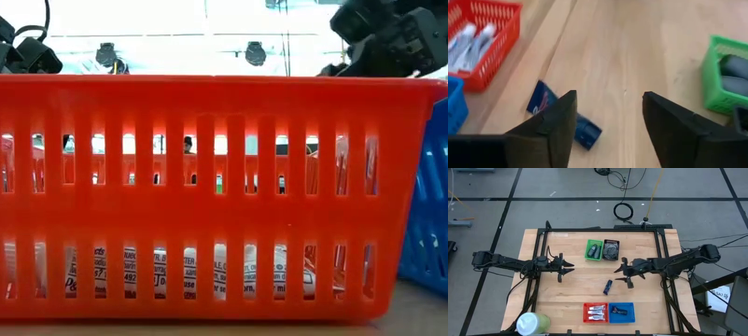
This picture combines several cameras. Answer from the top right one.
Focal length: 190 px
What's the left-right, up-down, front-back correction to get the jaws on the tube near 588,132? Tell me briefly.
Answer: 13 millimetres to the left, 85 millimetres down and 71 millimetres forward in the hand's frame.
